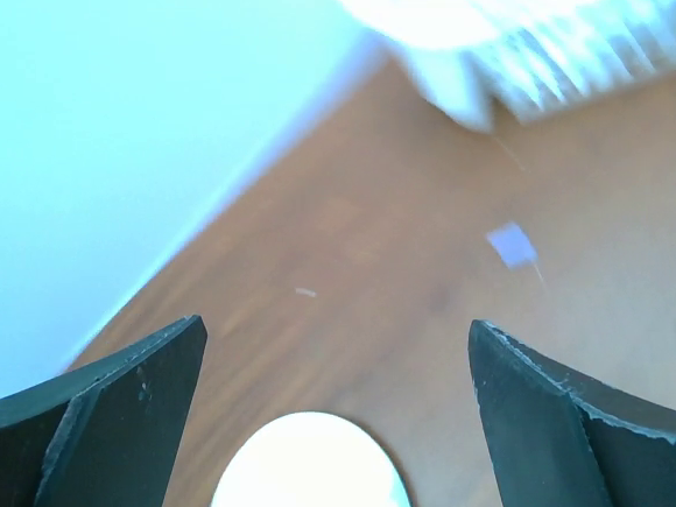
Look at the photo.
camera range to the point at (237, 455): 459 mm
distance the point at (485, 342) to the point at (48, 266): 595 mm
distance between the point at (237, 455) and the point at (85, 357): 308 mm
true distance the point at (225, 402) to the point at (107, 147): 314 mm
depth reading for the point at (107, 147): 519 mm
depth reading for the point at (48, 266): 572 mm
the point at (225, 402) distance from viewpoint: 507 mm
